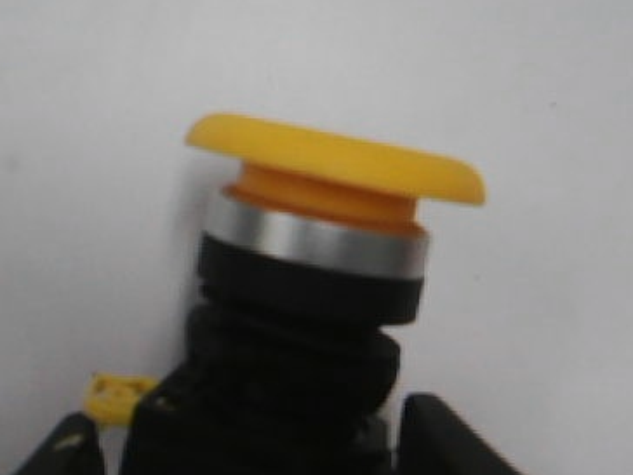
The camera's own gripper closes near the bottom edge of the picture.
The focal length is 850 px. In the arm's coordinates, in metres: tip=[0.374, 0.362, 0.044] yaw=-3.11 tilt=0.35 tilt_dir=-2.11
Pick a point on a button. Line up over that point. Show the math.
Button: pixel (303, 310)
Going straight down, the gripper lands at: (266, 472)
Gap right in the image ≈ 0.002 m
Gap up in the image ≈ 0.024 m
Image right, in the arm's axes = (cos(yaw), sin(yaw)) = (cos(-3.11), sin(-3.11)) = (-1.000, -0.032)
Image up, in the arm's axes = (-sin(yaw), cos(yaw)) = (0.032, -1.000)
Move = gap right × image right + gap up × image up = 0.002 × (-1.000, -0.032) + 0.024 × (0.032, -1.000) = (-0.001, -0.024) m
Target = tip + move = (0.374, 0.362) + (-0.001, -0.024) = (0.373, 0.338) m
Length of the move = √((-0.001)² + (-0.024)²) = 0.024 m
Already lined up (within 0.02 m)? 0.024 ≥ 0.02, so no
